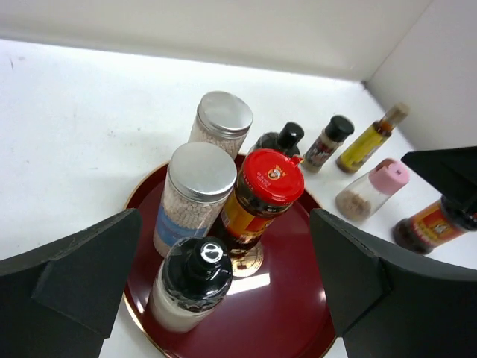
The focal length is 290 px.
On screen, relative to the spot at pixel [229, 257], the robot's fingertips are higher.
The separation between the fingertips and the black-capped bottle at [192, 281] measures 9.6 cm.
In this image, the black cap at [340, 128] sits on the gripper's right.
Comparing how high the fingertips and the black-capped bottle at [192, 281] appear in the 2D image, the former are higher.
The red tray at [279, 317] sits 25.0 cm from the gripper's fingertips.
